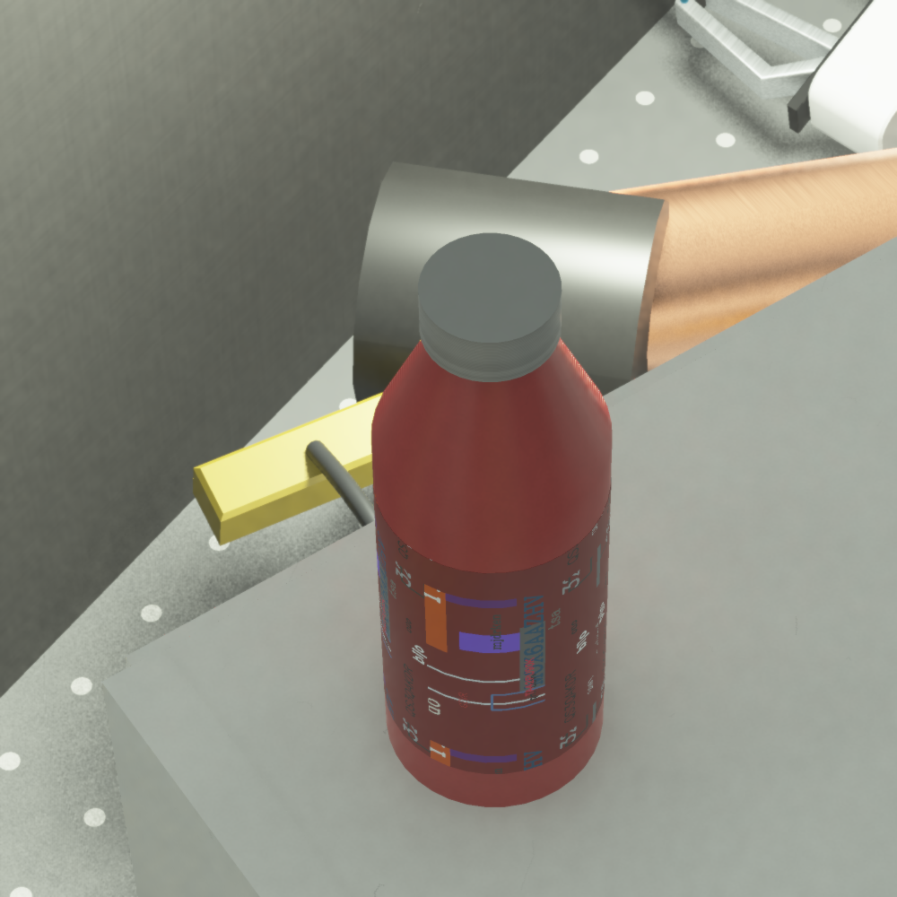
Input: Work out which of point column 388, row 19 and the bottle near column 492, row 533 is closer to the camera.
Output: The bottle near column 492, row 533
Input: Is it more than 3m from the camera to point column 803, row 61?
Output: Nope
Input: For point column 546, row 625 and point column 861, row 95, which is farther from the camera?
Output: Point column 861, row 95
